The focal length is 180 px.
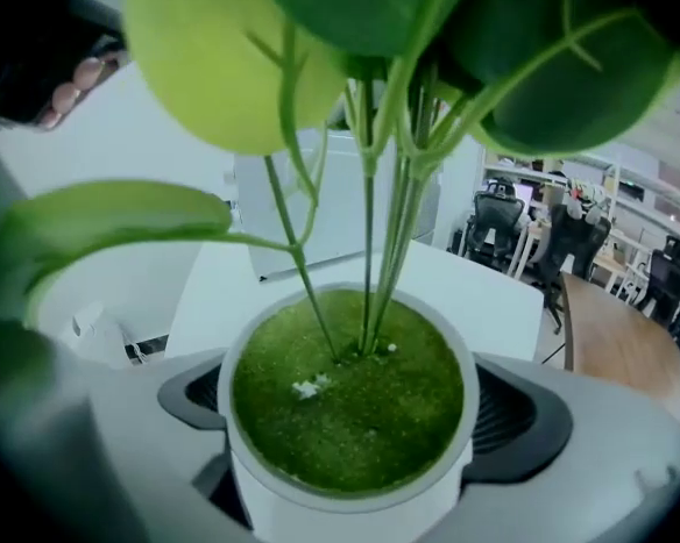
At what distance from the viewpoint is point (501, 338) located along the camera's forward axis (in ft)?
0.57

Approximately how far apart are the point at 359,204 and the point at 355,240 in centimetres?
7.6

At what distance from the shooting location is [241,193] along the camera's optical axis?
23.3cm

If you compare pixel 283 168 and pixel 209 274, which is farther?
pixel 209 274

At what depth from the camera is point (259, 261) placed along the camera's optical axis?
293 mm

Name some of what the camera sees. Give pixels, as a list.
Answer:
- small white pot (348, 492)

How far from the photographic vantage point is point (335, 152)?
0.885 feet

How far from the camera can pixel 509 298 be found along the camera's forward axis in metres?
0.24

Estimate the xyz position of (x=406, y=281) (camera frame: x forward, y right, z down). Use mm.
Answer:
(309, 123, 20)

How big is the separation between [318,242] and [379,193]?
0.547 ft

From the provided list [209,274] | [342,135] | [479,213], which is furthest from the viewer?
[479,213]

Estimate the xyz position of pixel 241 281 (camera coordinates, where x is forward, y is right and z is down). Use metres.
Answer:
(0.316, -0.188, 0.021)

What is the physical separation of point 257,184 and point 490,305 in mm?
419

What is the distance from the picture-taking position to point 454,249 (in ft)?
7.76

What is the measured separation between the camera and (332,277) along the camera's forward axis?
332 millimetres

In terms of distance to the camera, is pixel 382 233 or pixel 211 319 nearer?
pixel 211 319

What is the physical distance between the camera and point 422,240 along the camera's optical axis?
941 millimetres
